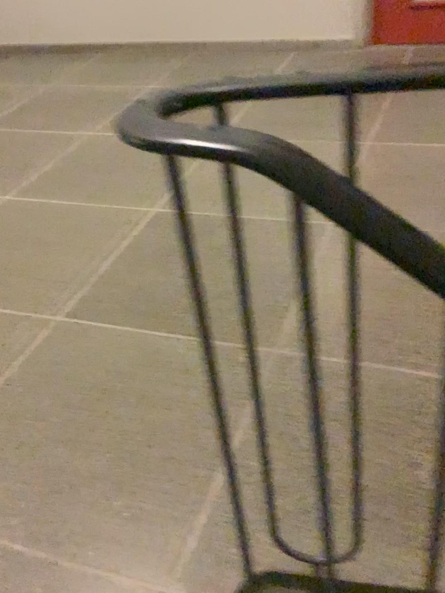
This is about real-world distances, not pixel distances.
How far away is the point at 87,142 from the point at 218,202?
3.35ft

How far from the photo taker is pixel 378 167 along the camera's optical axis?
2557 millimetres

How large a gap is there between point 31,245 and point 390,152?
145 centimetres

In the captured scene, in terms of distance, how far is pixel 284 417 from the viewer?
60.7 inches

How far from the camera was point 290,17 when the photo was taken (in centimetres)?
388

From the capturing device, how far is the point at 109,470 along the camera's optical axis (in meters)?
1.47

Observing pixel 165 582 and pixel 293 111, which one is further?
pixel 293 111

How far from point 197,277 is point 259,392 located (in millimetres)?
387

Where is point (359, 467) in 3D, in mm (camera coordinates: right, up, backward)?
(288, -359, -1404)

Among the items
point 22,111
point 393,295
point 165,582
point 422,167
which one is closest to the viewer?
point 165,582

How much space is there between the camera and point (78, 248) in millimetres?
2297

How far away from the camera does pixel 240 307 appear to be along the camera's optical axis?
99 centimetres

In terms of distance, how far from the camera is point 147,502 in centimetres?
139

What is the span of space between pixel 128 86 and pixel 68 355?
2367 millimetres

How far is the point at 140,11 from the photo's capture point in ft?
13.8

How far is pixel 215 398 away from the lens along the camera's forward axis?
1.36m

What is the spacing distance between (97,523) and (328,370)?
2.14 feet

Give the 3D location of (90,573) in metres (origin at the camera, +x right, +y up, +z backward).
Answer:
(-0.25, -0.53, -1.27)

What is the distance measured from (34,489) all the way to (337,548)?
0.65 meters

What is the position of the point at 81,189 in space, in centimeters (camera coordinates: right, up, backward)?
(-58, 44, -269)

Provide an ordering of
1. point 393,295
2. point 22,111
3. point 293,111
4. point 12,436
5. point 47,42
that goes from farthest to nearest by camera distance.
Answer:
point 47,42
point 22,111
point 293,111
point 393,295
point 12,436

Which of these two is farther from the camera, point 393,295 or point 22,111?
point 22,111

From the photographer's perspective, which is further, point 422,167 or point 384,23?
point 384,23
